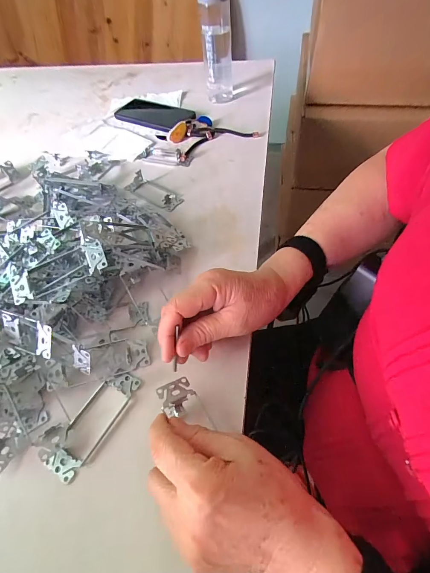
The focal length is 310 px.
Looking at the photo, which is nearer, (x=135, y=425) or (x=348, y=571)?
(x=348, y=571)

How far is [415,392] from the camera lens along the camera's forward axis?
20.5cm

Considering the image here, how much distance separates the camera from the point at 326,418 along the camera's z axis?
0.357 meters

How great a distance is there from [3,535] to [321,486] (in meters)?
0.303

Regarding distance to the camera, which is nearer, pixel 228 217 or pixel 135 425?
pixel 135 425

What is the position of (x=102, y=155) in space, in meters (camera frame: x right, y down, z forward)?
(-0.206, -0.240, 0.565)

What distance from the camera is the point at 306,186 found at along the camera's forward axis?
94.2 cm

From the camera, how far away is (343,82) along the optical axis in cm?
81.0

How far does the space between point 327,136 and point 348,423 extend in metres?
0.728

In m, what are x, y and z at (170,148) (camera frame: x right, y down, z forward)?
(-0.081, -0.252, 0.562)

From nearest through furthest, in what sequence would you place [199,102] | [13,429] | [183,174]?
[13,429]
[183,174]
[199,102]

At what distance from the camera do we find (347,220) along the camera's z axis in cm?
34.5

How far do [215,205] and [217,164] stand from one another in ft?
0.352

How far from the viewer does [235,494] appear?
20.0cm

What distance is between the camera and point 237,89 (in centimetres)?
67.0

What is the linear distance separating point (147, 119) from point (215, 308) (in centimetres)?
50.5

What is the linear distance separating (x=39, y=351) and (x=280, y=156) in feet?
3.596

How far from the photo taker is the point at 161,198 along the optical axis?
1.586ft

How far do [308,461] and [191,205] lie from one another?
37.8cm

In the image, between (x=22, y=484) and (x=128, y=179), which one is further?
(x=128, y=179)

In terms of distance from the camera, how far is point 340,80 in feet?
2.627

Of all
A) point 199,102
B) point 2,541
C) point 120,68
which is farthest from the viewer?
point 120,68

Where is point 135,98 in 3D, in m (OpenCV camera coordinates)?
(-0.172, -0.404, 0.663)
